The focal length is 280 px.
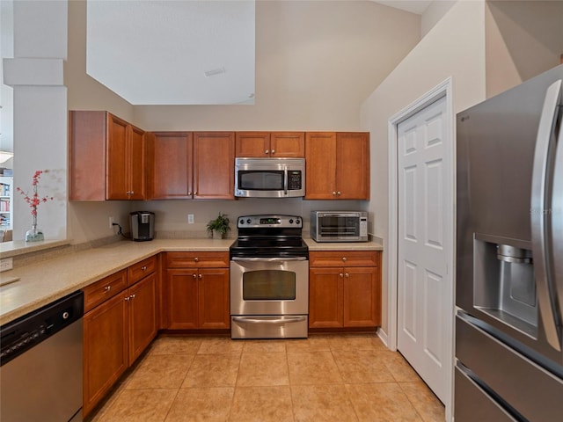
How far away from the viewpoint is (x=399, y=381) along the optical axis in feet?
7.09

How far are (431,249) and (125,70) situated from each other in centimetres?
446

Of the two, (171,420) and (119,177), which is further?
(119,177)

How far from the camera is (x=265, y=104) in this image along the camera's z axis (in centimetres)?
349

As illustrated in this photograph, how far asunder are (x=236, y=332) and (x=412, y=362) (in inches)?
63.9

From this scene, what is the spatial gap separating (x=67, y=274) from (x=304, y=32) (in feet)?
11.7

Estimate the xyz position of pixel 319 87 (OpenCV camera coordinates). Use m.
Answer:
(0.48, -1.56, 3.50)

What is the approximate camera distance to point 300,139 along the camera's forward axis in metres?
3.19

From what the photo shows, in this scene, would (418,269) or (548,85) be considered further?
(418,269)

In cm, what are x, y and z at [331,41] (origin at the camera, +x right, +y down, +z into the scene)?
(62, -213, 347)

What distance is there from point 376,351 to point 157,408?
189cm

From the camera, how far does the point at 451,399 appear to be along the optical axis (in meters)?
1.67

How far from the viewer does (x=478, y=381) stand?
1255mm

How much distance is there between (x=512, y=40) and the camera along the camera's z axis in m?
1.41

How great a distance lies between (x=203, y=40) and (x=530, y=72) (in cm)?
341

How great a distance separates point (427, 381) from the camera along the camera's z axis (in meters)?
2.07

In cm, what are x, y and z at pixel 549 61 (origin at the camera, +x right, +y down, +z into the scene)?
(137, -76, 142)

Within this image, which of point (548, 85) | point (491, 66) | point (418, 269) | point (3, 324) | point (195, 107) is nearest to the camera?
point (548, 85)

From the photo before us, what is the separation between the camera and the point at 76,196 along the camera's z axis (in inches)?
93.3

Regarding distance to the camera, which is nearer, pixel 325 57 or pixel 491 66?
pixel 491 66

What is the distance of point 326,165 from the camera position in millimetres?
3197

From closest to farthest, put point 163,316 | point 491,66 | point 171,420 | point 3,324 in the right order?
point 3,324 → point 491,66 → point 171,420 → point 163,316

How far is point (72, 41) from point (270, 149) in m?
2.00
